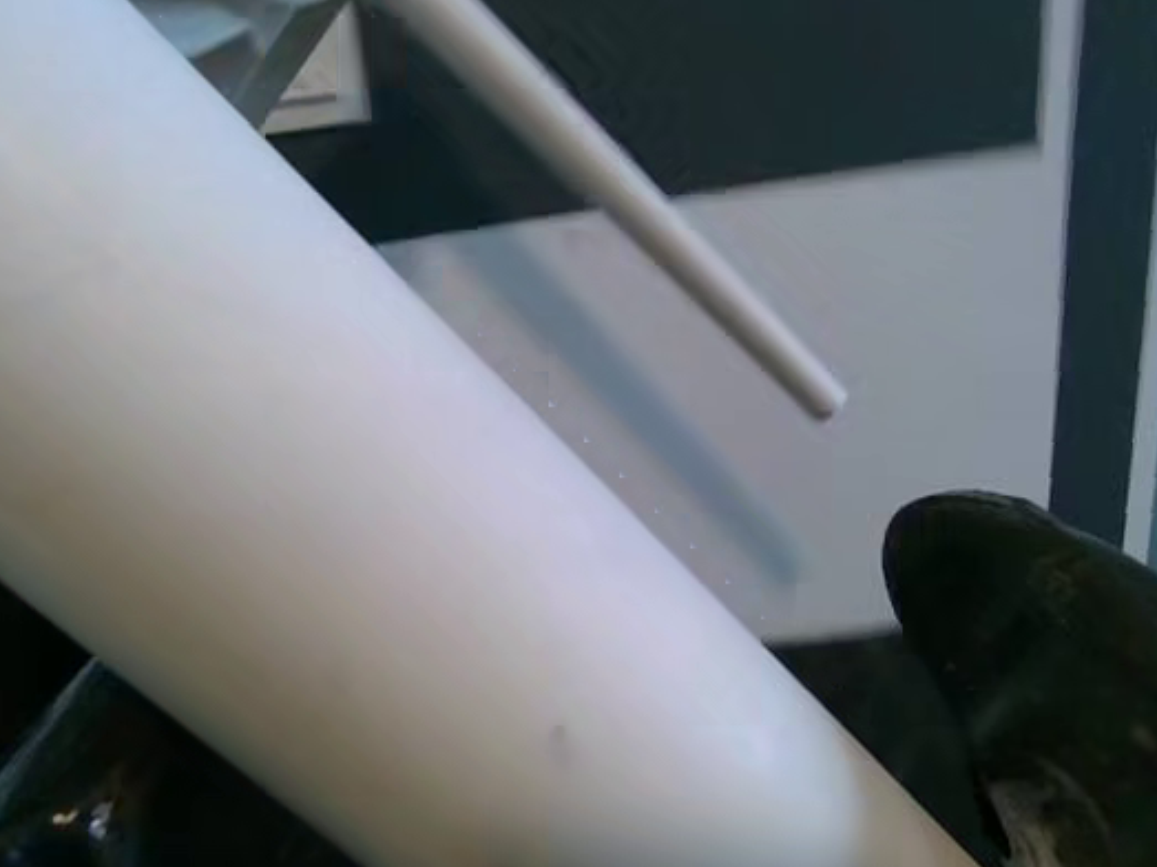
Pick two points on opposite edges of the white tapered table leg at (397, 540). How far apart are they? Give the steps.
Real size ≈ 3.1 cm
Edge pixels: (199, 735), (529, 411)
Apparent size = √((529 − 199)² + (735 − 411)²) = 462 px
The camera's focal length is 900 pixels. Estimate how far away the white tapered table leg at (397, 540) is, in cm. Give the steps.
Depth = focal length × real size / apparent size = 900 × 3.1 / 462 = 6.0 cm
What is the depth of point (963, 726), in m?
0.075
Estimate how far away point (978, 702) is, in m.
0.073
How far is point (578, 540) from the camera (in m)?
0.060
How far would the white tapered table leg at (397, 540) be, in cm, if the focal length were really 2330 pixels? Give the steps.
Depth = focal length × real size / apparent size = 2330 × 3.1 / 462 = 15.6 cm
